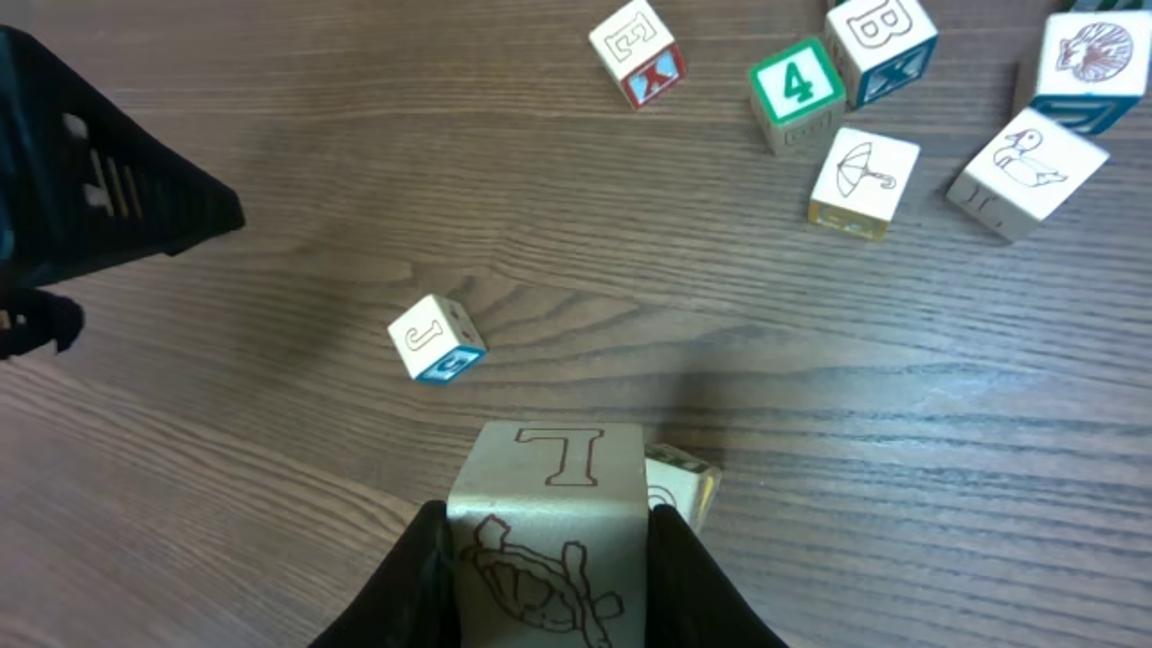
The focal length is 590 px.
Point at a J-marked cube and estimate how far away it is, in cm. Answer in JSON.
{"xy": [546, 501], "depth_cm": 8.2}
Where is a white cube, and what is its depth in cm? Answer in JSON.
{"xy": [870, 162], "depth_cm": 21.6}
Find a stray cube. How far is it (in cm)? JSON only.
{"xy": [434, 333], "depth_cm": 27.3}
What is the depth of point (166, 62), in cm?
42.7
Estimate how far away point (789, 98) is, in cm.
23.0
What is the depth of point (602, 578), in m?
0.08
